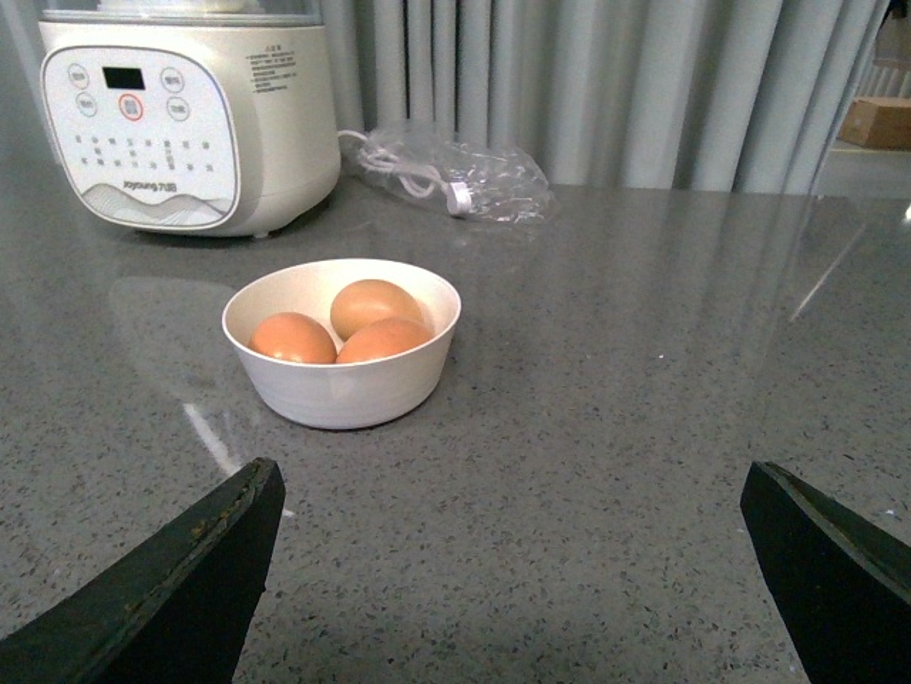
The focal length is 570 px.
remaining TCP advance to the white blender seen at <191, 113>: 36.3cm
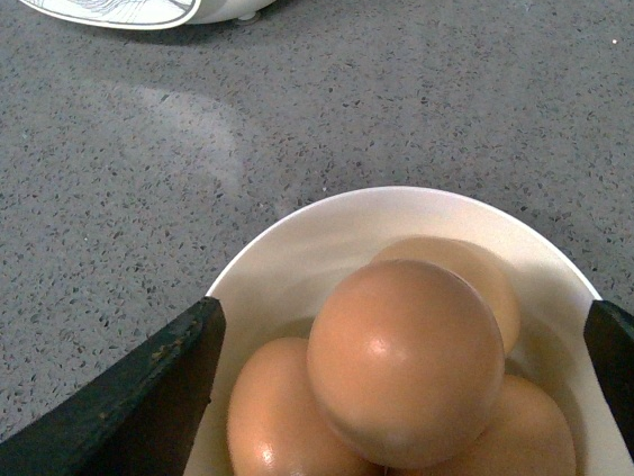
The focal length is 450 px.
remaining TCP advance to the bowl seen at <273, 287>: 3.6cm
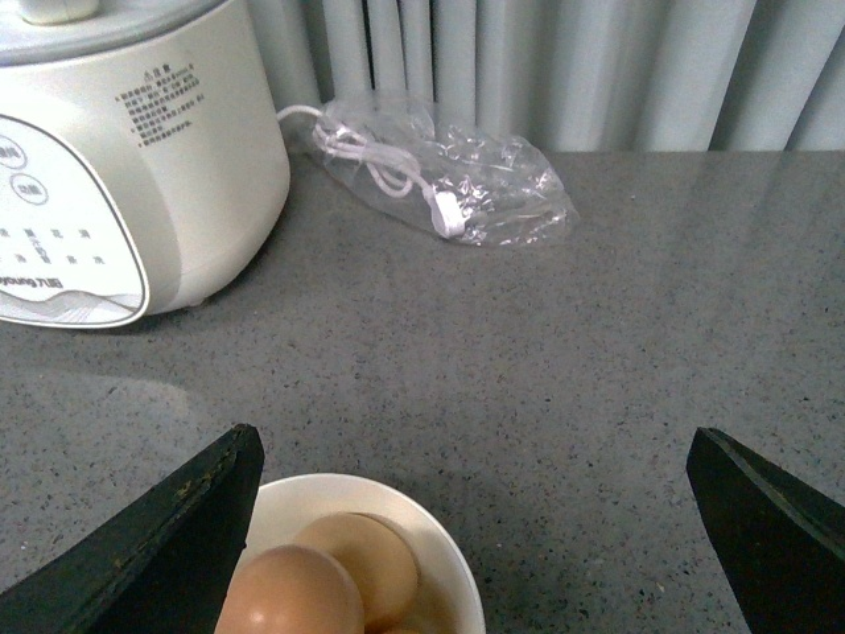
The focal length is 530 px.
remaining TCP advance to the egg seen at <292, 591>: 1.0cm
